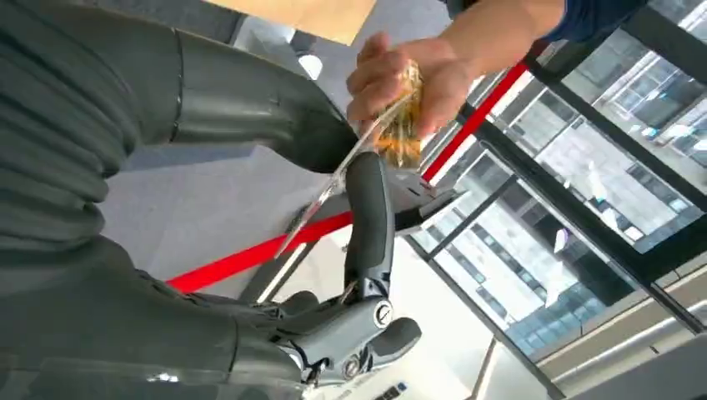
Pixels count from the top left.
What's the range from the camera to the point at x=420, y=205, in m?
Answer: 1.165
Give me the range from the camera to the point at x=417, y=193. Report lengths in m.
Answer: 1.204
The point at x=420, y=205 is how far from the point at x=417, y=193, in m?
Answer: 0.055
